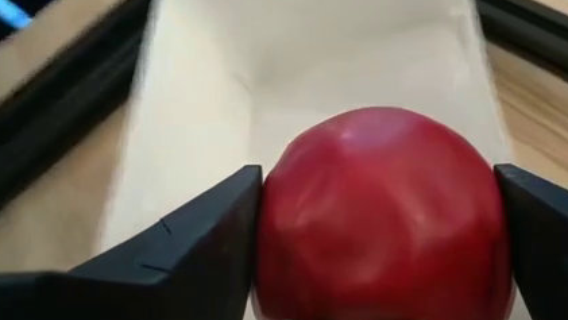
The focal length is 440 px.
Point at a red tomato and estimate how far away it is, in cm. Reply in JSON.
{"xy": [383, 257], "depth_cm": 7.9}
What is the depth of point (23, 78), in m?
0.349
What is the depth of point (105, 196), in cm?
26.1
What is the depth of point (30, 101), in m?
0.305
